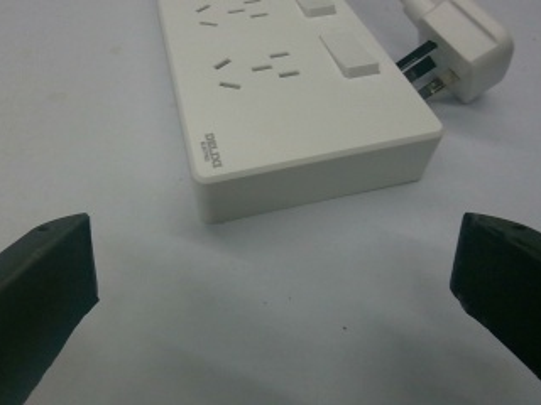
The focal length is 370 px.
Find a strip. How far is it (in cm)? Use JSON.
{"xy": [286, 93], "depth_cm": 13.4}
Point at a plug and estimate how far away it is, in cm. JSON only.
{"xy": [462, 41], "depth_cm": 14.1}
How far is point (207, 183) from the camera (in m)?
0.114
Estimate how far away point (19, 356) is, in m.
0.064
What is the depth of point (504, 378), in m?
0.102
